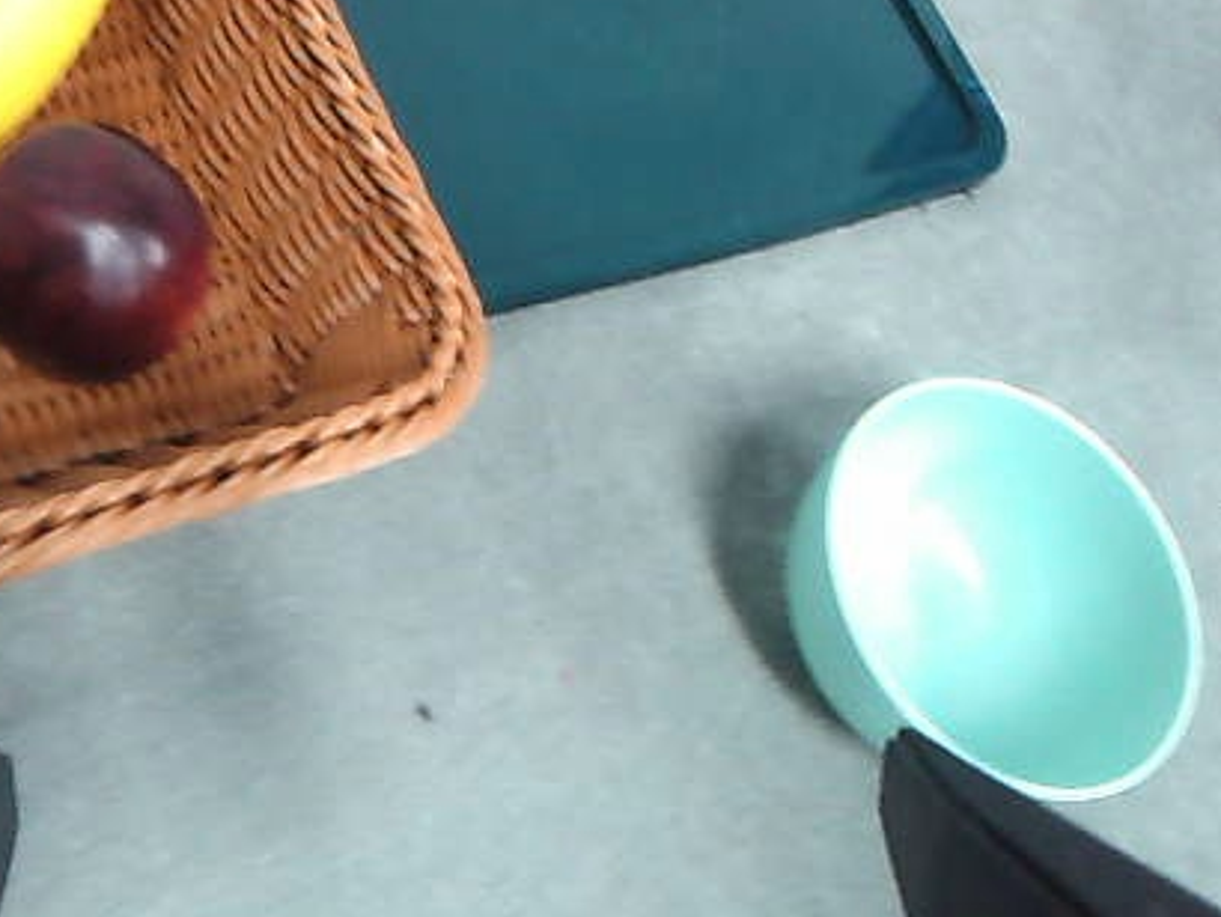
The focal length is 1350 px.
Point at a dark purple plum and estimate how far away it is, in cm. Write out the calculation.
Pixel: (78, 254)
Endpoints: (8, 343), (165, 164)
Apparent size = sqrt((165 - 8)**2 + (343 - 164)**2) = 238 px
Physical size ~ 5.6 cm
Distance = focal length * physical size / apparent size = 1350 * 5.6 / 238 = 31.8 cm
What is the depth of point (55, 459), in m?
0.35
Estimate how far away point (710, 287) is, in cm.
45.1
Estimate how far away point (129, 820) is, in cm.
32.4
